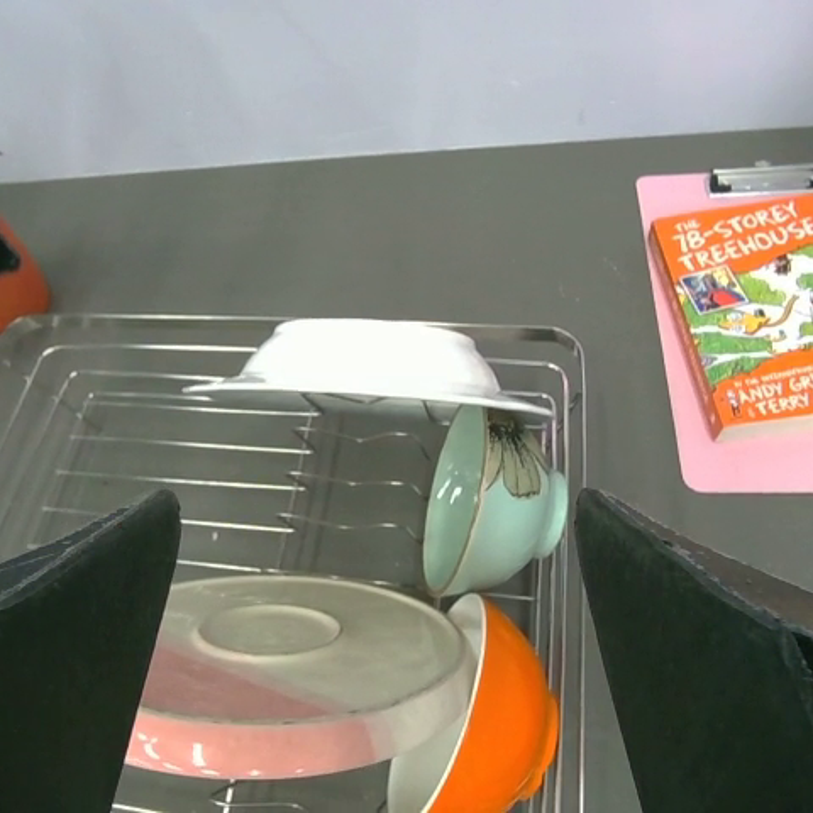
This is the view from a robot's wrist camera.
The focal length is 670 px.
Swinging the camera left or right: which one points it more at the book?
right
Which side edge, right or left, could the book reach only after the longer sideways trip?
left
